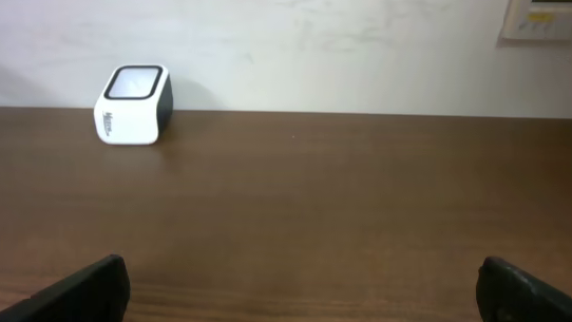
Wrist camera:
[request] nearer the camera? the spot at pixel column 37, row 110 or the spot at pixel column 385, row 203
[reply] spot at pixel column 385, row 203
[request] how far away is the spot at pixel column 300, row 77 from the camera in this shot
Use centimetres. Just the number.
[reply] 60.5
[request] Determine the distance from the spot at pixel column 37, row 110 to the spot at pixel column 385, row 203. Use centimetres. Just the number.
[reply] 63.9
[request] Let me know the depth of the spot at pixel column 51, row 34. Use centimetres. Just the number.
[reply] 58.5
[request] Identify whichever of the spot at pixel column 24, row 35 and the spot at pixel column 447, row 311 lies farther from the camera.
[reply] spot at pixel column 24, row 35
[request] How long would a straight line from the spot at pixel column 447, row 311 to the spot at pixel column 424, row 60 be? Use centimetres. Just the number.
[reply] 43.5
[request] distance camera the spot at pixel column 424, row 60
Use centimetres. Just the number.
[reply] 57.7
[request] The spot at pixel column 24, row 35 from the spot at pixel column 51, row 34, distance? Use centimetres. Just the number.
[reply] 4.6
